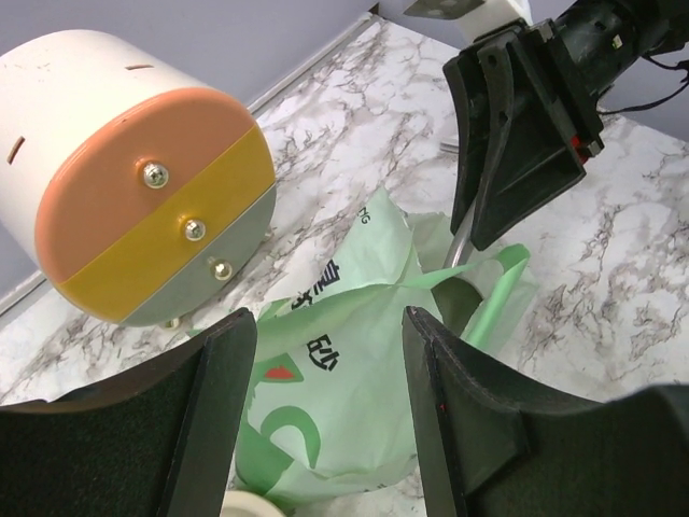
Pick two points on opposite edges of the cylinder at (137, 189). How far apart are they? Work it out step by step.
Actual size: about 26.0 cm
Opposite edges: (137, 49), (137, 325)
Apparent size = 325 - 49 = 276 px
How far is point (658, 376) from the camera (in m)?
0.426
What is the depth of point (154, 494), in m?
0.071
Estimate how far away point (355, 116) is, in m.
0.642
